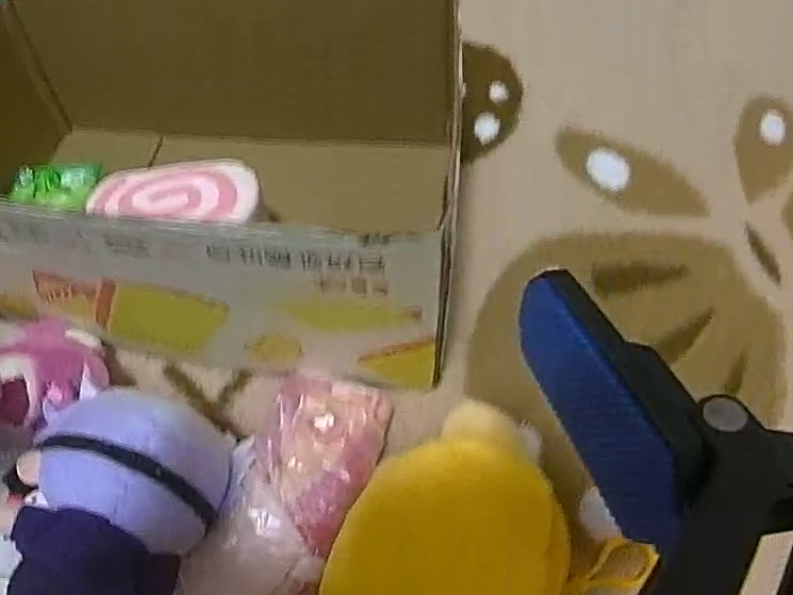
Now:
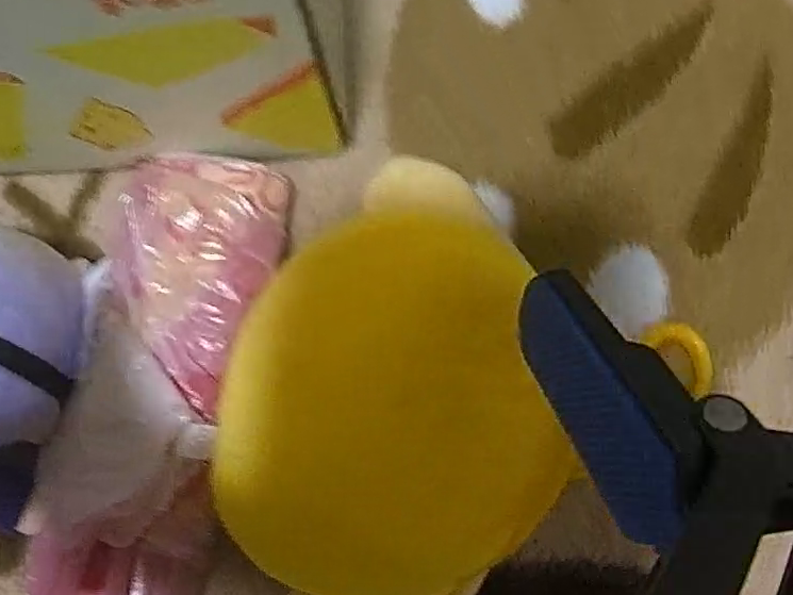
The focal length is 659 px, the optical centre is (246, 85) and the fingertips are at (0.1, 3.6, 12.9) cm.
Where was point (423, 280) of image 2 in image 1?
[479, 480]
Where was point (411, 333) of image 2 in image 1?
[467, 511]
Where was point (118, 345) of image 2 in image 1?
[260, 497]
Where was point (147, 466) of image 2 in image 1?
[269, 579]
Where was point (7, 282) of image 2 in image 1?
[188, 444]
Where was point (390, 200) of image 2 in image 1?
[461, 428]
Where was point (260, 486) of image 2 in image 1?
out of view
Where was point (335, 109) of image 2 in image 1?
[437, 363]
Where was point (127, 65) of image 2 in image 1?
[311, 317]
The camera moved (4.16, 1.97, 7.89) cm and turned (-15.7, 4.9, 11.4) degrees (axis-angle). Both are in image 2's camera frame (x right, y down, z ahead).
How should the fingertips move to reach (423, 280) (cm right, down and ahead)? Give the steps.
Same point in image 1: (479, 480)
Lens distortion: too large to triangulate
Estimated depth ~ 12.7 cm
Right of the camera ~ 3.6 cm
Down from the camera ~ 4.0 cm
Offset = (right, down, depth) - fingertips = (3.6, 4.0, 12.7) - (0.1, 3.6, 12.9) = (3.5, 0.4, -0.2) cm
Is that point where the fingertips would close? maybe
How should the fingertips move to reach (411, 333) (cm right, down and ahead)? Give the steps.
Same point in image 1: (467, 511)
Lens distortion: too large to triangulate
Estimated depth ~ 12.1 cm
Right of the camera ~ 3.3 cm
Down from the camera ~ 4.9 cm
Offset = (right, down, depth) - fingertips = (3.3, 4.9, 12.1) - (0.1, 3.6, 12.9) = (3.2, 1.3, -0.8) cm
Is that point where the fingertips would close? maybe
